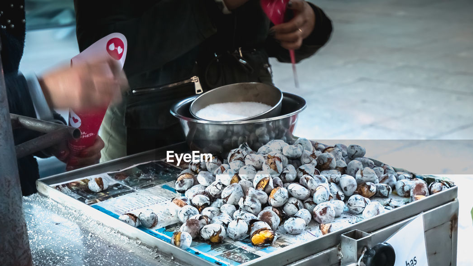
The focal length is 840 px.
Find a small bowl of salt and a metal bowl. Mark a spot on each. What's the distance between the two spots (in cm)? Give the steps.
Small bowl of salt: pixel (238, 103), depth ~ 149.4 cm
Metal bowl: pixel (237, 130), depth ~ 139.1 cm
Difference in the image plane ~ 5.2 cm
Depth difference = 149.4 - 139.1 = 10.3 cm
Straight-line distance = sqrt(difference in the image plane**2 + depth difference**2) = sqrt(5.2**2 + 10.3**2) = 11.5 cm
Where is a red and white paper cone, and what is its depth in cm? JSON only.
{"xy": [95, 114], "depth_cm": 149.1}
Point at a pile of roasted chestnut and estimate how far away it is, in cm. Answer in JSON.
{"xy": [285, 191], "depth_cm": 126.1}
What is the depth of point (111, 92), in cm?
140.5
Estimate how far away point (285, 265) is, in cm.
114.2
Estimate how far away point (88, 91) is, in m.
1.405
